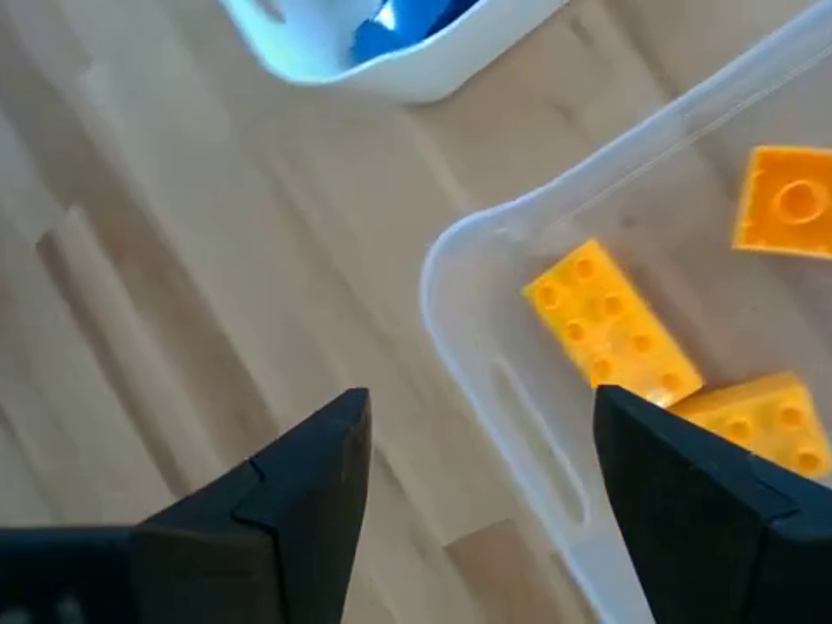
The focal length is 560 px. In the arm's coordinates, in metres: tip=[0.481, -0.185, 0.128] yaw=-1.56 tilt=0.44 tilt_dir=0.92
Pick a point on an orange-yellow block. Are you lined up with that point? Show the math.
Orange-yellow block: at (623, 349)
Going straight down, the gripper lands at: (559, 340)
Gap right in the image ≈ 0.022 m
Gap up in the image ≈ -0.002 m
Image right, in the arm's axes = (cos(yaw), sin(yaw)) = (cos(-1.56), sin(-1.56)) = (0.011, -1.000)
Image up, in the arm's axes = (-sin(yaw), cos(yaw)) = (1.000, 0.011)
Move = gap right * image right + gap up * image up = 0.022 * (0.011, -1.000) + (-0.002) * (1.000, 0.011) = (-0.002, -0.022) m
Target = tip + move = (0.481, -0.185) + (-0.002, -0.022) = (0.479, -0.207) m
Distance to move = sqrt((-0.002)^2 + (-0.022)^2) = 0.022 m
Lined up (within 0.02 m)? 0.022 >= 0.02, so no
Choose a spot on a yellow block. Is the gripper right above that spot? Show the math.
Yellow block: at (761, 415)
Going straight down, the gripper lands at: (559, 340)
Gap right in the image ≈ 0.066 m
Gap up in the image ≈ -0.022 m
Image right, in the arm's axes = (cos(yaw), sin(yaw)) = (cos(-1.56), sin(-1.56)) = (0.011, -1.000)
Image up, in the arm's axes = (-sin(yaw), cos(yaw)) = (1.000, 0.011)
Move = gap right * image right + gap up * image up = 0.066 * (0.011, -1.000) + (-0.022) * (1.000, 0.011) = (-0.021, -0.066) m
Target = tip + move = (0.481, -0.185) + (-0.021, -0.066) = (0.460, -0.251) m
Distance to move = sqrt((-0.021)^2 + (-0.066)^2) = 0.069 m
Lined up (within 0.02 m)? 0.069 >= 0.02, so no
